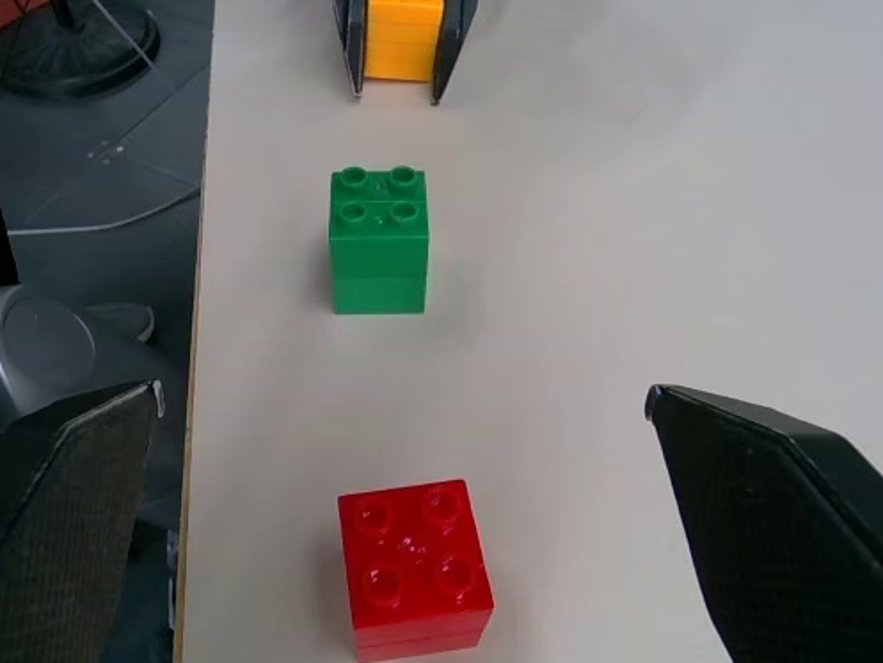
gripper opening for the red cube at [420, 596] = 3 centimeters
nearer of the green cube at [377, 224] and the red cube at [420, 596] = The red cube
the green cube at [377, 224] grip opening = 3 centimeters
